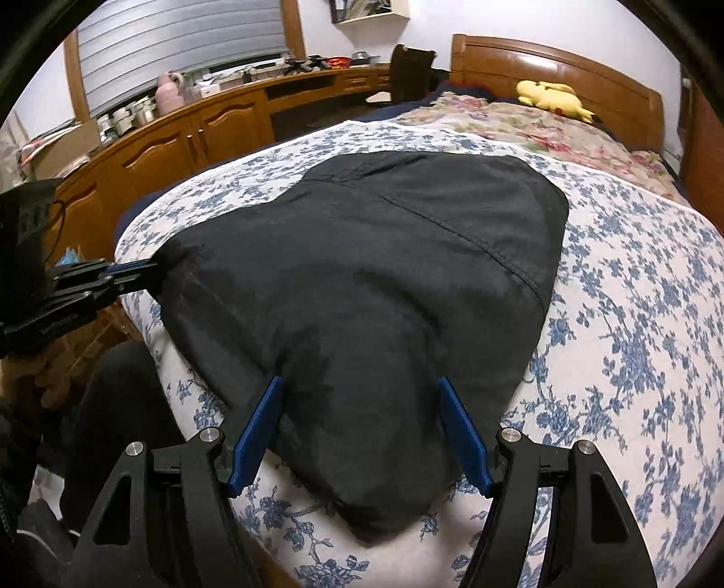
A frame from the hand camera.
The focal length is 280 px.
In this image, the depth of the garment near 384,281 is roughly 15.8 cm.
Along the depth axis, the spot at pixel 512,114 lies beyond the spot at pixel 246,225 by 75.2 cm.
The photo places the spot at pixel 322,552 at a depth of 10.6 cm.
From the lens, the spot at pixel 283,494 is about 13.0 cm away.
